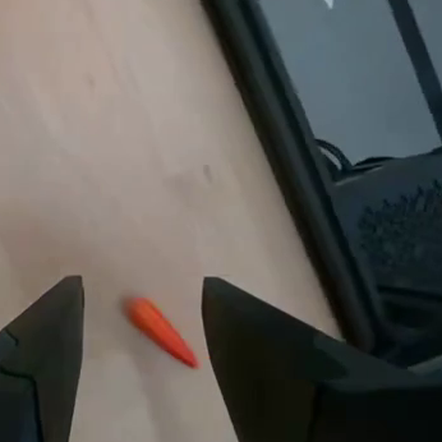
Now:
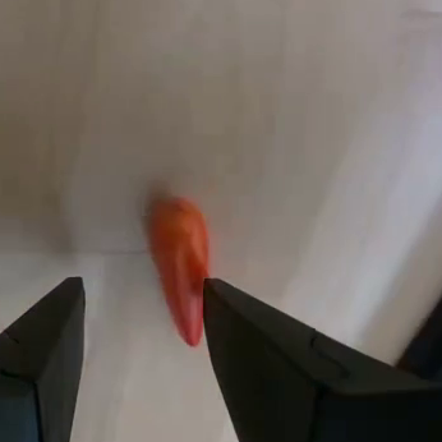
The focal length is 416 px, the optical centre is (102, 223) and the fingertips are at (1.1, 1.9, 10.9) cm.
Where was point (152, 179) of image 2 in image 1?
[121, 292]
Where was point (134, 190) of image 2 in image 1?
[113, 297]
